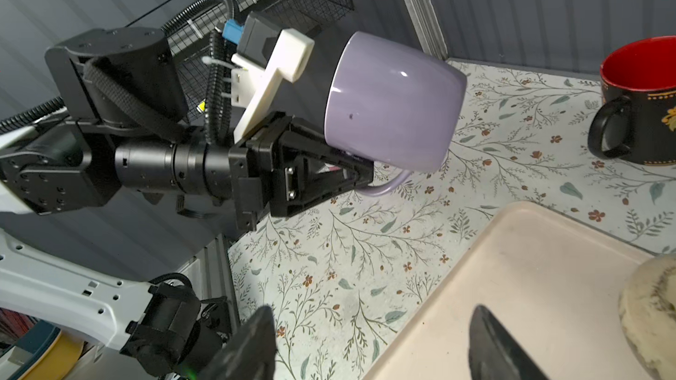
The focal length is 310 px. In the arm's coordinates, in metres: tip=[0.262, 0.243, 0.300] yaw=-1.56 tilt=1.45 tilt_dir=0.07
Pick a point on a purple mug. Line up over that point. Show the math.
Purple mug: at (396, 97)
Spot straight below the gripper: below the image
Gap right in the image ≈ 0.013 m
Gap up in the image ≈ 0.132 m
Image right, in the arm's axes = (cos(yaw), sin(yaw)) = (cos(-1.56), sin(-1.56)) = (0.011, -1.000)
Image up, in the arm's axes = (-sin(yaw), cos(yaw)) = (1.000, 0.011)
Move = gap right * image right + gap up * image up = 0.013 * (0.011, -1.000) + 0.132 * (1.000, 0.011) = (0.132, -0.012) m
Goal = tip + move = (0.262, 0.243) + (0.132, -0.012) = (0.394, 0.231) m
Distance to move = sqrt(0.132^2 + (-0.012)^2) = 0.133 m
Already lined up (within 0.02 m)? 0.133 >= 0.02, so no
